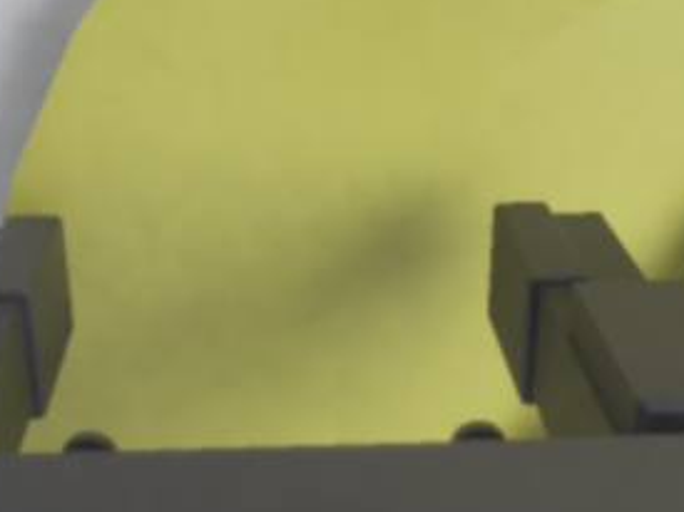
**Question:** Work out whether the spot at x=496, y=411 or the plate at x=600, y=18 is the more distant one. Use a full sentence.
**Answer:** When the spot at x=496, y=411 and the plate at x=600, y=18 are compared by camera distance, the farther is the spot at x=496, y=411.

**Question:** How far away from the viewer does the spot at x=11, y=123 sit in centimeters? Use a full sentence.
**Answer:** In this image, the depth of the spot at x=11, y=123 is roughly 17.0 centimetres.

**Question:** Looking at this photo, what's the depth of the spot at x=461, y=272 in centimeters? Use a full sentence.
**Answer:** The camera is separated from the spot at x=461, y=272 by 18.3 centimetres.

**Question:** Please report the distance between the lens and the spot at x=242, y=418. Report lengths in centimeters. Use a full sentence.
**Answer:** Judging by eye, the spot at x=242, y=418 is 18.7 centimetres from the camera.

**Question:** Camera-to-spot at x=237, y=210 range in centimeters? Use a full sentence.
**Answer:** The camera's distance to the spot at x=237, y=210 comes out to 16.7 centimetres.

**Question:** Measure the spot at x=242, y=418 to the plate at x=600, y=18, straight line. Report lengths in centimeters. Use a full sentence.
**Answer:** The segment joining the spot at x=242, y=418 and the plate at x=600, y=18 has a length of 8.9 centimetres.

